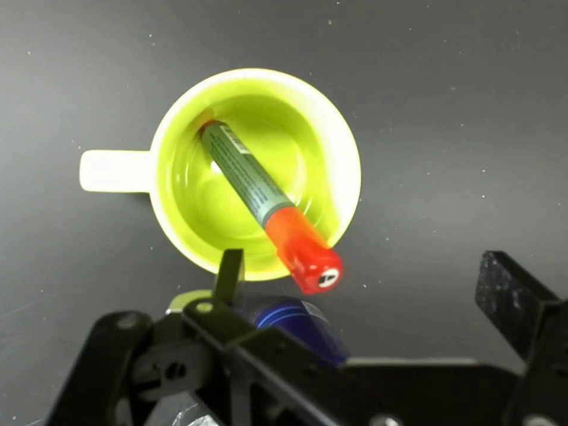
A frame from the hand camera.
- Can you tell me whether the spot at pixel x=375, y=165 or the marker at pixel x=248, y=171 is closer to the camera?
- The marker at pixel x=248, y=171.
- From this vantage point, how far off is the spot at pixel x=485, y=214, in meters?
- 0.298 meters.
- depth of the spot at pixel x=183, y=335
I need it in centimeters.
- 11.1 centimeters.
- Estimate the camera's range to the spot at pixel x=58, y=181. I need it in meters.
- 0.256 meters.
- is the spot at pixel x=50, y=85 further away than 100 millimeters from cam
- Yes.
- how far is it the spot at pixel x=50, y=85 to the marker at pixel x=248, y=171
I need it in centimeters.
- 13.8 centimeters.
